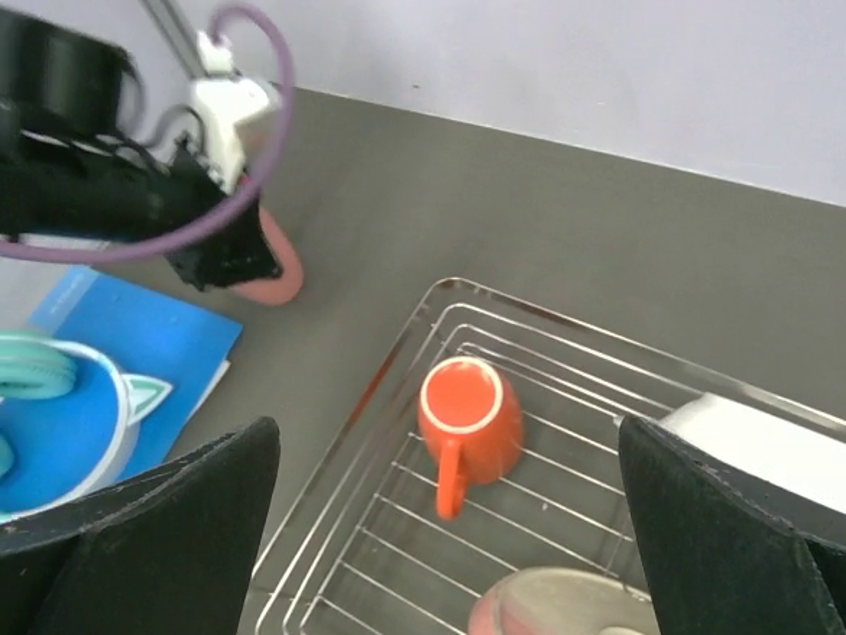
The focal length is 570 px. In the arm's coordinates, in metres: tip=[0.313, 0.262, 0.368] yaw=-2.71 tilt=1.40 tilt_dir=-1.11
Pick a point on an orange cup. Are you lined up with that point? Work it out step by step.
Orange cup: at (470, 420)
Going straight down, the gripper lands at: (500, 575)
Error right in the image ≈ -0.016 m
Error up in the image ≈ 0.095 m
Image right, in the arm's axes = (cos(yaw), sin(yaw)) = (cos(-2.71), sin(-2.71)) = (-0.908, -0.418)
Image up, in the arm's axes = (-sin(yaw), cos(yaw)) = (0.418, -0.908)
Move = error right × image right + error up × image up = -0.016 × (-0.908, -0.418) + 0.095 × (0.418, -0.908) = (0.054, -0.080) m
Target = tip + move = (0.313, 0.262) + (0.054, -0.080) = (0.367, 0.182) m
Length of the move = √(0.054² + (-0.080)²) = 0.097 m
Lined up (within 0.02 m)? 0.097 ≥ 0.02, so no
